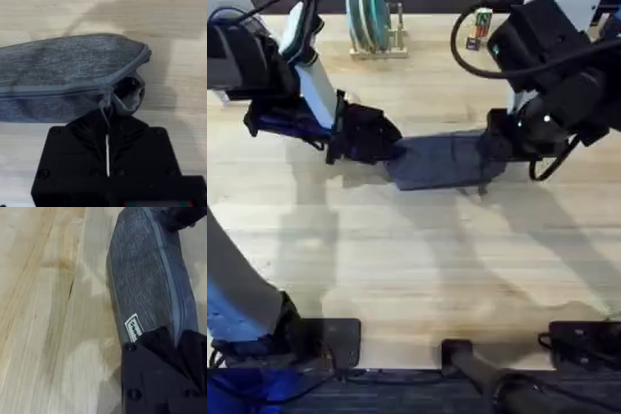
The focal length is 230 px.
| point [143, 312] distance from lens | 22.2 cm |
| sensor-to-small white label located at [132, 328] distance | 23.0 cm |
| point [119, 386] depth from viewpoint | 24.0 cm |
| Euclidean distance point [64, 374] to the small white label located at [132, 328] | 8.5 cm |
